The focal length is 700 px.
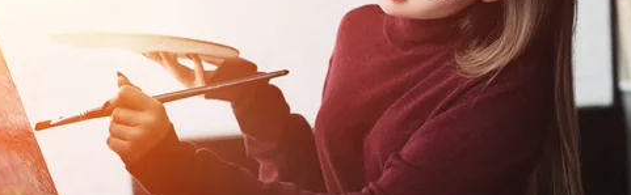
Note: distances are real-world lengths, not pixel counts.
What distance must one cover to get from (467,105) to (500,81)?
0.23 feet

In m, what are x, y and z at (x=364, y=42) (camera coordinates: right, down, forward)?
(0.08, -0.09, 1.20)

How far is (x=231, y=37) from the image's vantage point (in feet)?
3.82

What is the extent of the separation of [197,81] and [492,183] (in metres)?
0.51

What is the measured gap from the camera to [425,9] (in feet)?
3.78

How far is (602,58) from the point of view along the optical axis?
130 cm

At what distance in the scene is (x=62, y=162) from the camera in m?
1.13

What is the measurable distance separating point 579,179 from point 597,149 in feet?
0.22

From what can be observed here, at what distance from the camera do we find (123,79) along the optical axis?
1.13 meters

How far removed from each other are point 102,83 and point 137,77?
0.19 feet

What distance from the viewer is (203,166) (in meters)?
1.11

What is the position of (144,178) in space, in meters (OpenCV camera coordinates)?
(-0.27, 0.13, 1.12)

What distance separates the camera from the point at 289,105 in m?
1.19

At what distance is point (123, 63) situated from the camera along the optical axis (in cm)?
114

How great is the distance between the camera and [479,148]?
1.14m

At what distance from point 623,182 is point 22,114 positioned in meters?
1.08

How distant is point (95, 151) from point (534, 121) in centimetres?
73

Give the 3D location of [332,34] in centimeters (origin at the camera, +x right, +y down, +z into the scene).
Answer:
(3, -11, 120)
